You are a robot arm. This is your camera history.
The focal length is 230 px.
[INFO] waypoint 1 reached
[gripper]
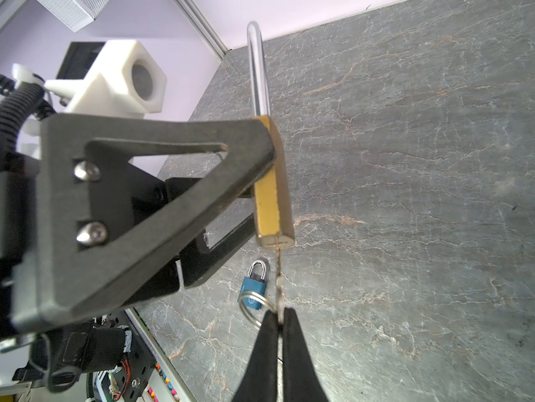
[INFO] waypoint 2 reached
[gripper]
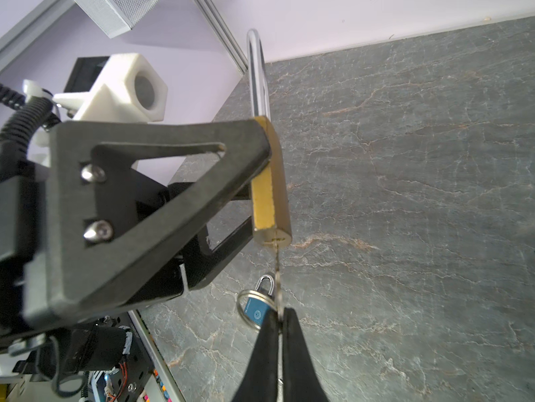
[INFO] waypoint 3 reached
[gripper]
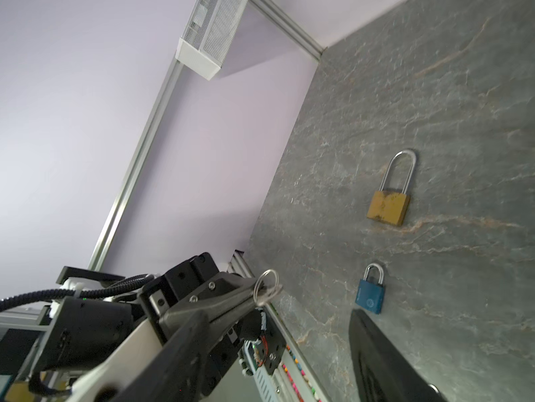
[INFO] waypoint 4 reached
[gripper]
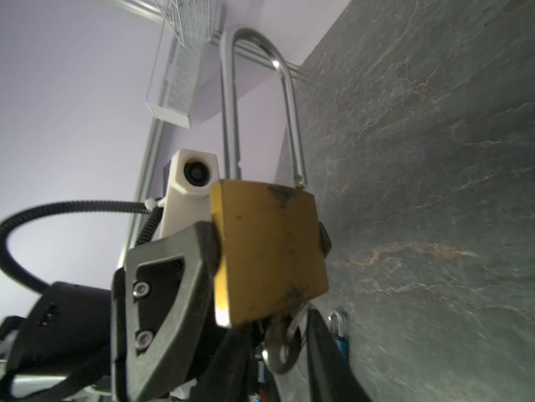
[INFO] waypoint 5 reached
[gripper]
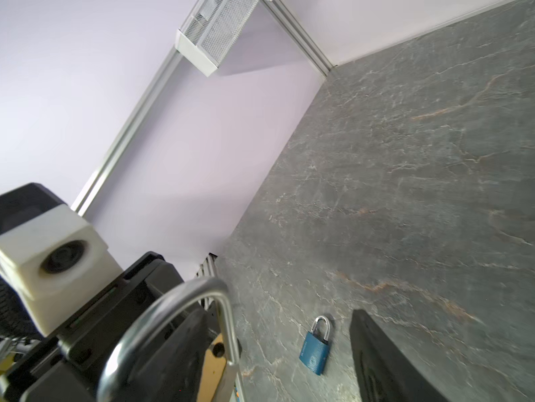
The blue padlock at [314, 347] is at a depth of 30 cm.
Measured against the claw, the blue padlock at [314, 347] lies right.
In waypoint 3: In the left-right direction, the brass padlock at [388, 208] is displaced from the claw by 17 cm to the right.
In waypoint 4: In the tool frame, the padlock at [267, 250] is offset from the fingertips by 0 cm to the left, 3 cm up and 1 cm forward.
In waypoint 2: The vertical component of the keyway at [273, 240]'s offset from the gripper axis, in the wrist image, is 3 cm up.
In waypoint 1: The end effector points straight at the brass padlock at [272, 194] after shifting 0 cm to the left and 5 cm up.
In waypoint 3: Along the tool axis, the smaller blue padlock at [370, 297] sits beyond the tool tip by 16 cm.
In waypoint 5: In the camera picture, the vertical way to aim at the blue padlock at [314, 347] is down.
